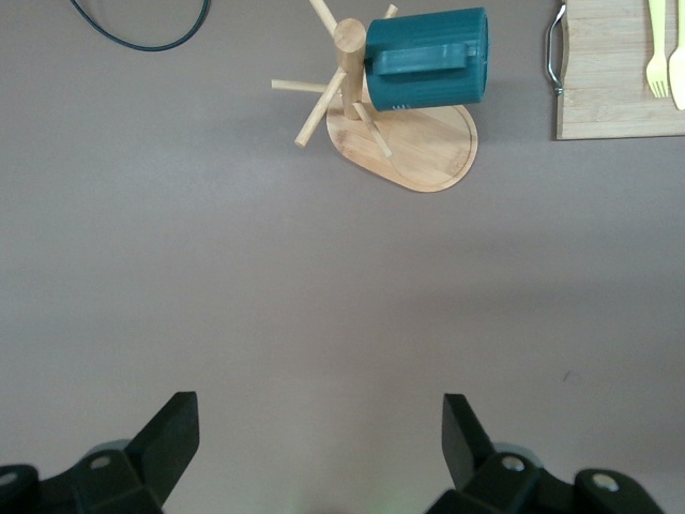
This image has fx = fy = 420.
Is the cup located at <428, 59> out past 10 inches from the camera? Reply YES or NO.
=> YES.
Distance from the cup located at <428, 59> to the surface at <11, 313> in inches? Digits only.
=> 28.1
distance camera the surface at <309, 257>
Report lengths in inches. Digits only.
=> 24.6
